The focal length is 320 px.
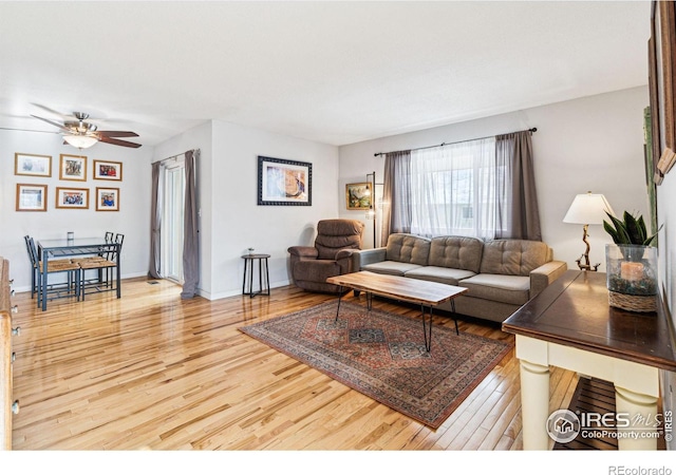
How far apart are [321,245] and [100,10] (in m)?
4.02

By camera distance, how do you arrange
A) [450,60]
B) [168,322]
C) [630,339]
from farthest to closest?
[168,322] → [450,60] → [630,339]

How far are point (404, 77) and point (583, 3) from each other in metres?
1.39

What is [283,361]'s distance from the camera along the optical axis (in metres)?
2.66

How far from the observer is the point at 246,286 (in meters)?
4.94

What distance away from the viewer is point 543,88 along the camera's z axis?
3332 millimetres

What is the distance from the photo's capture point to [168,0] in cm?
193

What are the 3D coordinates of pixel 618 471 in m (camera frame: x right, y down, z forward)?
(0.59, 0.49, 0.67)

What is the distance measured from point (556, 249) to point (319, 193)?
3.73 metres

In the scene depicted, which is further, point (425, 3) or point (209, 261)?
point (209, 261)

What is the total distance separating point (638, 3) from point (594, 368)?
2328 millimetres

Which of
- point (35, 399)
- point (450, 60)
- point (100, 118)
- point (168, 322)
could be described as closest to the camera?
point (35, 399)

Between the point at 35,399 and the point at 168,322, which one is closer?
the point at 35,399

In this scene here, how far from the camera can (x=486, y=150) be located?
14.1 feet

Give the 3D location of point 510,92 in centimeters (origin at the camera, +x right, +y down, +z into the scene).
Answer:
(185, -156, 344)

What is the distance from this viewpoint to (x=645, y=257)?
1300 millimetres

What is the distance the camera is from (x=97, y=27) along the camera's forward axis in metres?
2.22

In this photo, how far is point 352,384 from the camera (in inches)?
90.3

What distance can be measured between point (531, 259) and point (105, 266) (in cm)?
563

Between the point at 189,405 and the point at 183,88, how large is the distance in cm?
296

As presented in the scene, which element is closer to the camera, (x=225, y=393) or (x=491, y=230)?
(x=225, y=393)

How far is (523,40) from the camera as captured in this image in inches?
95.1

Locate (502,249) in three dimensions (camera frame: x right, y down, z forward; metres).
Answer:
(2.04, 0.15, 4.00)
